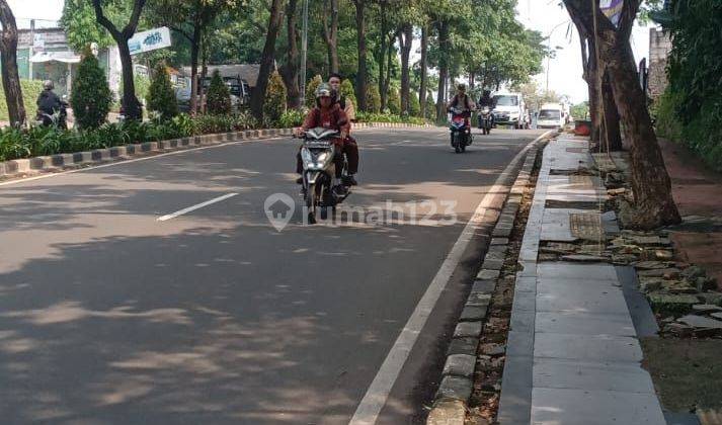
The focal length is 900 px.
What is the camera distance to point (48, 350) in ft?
17.7

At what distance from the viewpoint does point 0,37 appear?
20281mm

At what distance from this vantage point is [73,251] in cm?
830

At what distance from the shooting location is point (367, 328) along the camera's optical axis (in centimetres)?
623

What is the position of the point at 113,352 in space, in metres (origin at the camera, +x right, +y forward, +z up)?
(-1.49, 5.43, -0.85)

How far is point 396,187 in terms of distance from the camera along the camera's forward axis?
14.4m

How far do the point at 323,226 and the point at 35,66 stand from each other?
178 feet

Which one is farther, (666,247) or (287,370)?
(666,247)

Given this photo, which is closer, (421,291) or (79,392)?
(79,392)

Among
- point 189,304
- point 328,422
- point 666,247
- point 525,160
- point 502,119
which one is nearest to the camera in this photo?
point 328,422

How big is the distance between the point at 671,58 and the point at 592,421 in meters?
9.89

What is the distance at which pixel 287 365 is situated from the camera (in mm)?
5367

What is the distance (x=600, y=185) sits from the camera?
14.7m

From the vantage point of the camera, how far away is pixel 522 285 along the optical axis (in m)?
7.46

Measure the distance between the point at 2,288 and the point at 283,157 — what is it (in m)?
12.7

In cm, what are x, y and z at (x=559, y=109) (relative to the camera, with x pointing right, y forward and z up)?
(1303, 5903, 675)

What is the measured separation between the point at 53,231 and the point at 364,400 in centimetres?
558

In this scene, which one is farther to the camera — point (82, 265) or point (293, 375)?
point (82, 265)

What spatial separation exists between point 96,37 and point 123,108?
137 feet

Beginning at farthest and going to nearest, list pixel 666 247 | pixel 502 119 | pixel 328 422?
pixel 502 119
pixel 666 247
pixel 328 422

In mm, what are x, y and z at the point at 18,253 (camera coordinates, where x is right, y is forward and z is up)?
(-3090, 8117, -370)

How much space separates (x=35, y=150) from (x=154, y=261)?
10158 mm

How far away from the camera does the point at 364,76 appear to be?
4709 centimetres
